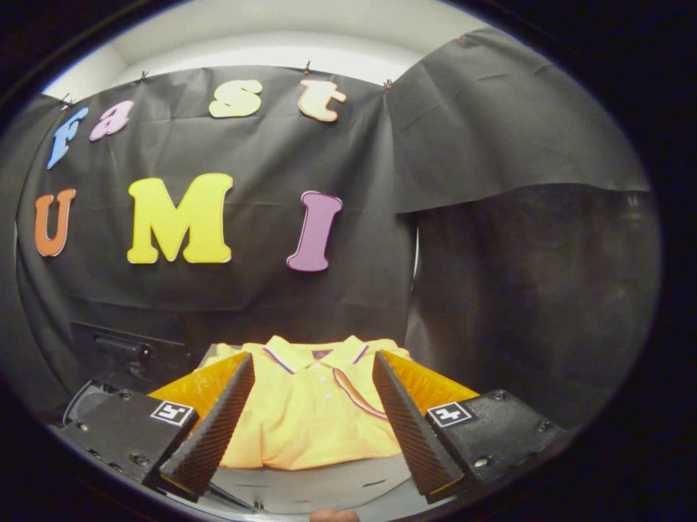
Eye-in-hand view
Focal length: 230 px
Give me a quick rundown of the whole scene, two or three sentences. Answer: A wide fisheye view shows a yellow polo shirt lying on a light surface between two gripper fingers. Behind it hangs a black backdrop with colorful letters spelling "Fast UMI". A pale wall and ceiling show above the backdrop.
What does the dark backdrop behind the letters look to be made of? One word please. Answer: Fabric
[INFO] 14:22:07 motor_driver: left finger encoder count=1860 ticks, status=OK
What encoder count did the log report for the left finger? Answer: The log reported 1860 ticks for the left finger encoder.
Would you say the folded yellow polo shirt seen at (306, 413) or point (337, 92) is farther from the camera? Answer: Between the folded yellow polo shirt seen at (306, 413) and point (337, 92), the greater distance from the camera belongs to point (337, 92).
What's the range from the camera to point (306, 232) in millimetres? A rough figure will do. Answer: The depth at point (306, 232) is 714mm.
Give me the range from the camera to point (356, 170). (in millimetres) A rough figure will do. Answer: The camera is separated from point (356, 170) by 761mm.
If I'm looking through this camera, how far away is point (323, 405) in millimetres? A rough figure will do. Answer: The range from the camera to point (323, 405) is 230mm.
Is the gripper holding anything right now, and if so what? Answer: No, the jaws are open and don't appear to be gripping anything.
